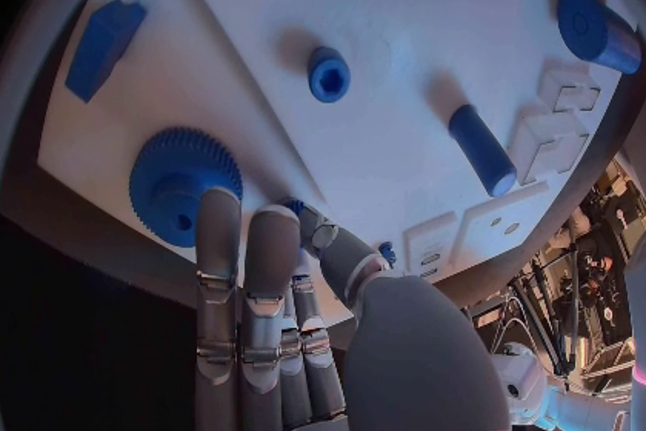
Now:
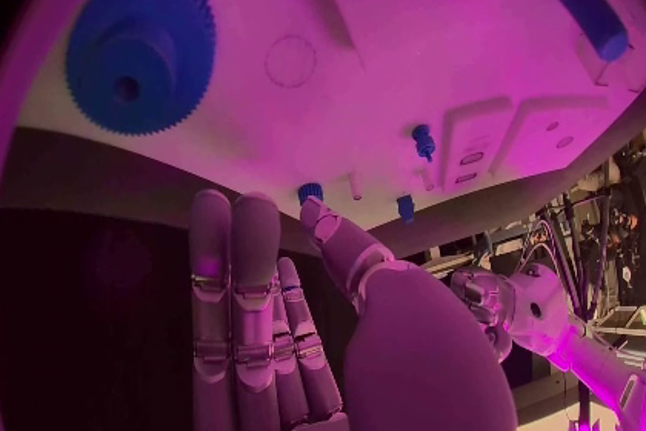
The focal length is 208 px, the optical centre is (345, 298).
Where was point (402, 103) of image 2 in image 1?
[368, 231]
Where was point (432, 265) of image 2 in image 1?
hidden
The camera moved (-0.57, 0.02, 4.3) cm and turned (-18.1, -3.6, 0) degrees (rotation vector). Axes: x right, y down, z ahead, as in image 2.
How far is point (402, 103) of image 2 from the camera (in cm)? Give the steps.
Same point in image 1: (368, 231)
Lens distortion: too large to triangulate
Depth by eye ≈ 10.4 cm
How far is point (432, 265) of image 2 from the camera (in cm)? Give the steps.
Same point in image 1: hidden, so can't triangulate
Depth by eye ≈ 154.2 cm
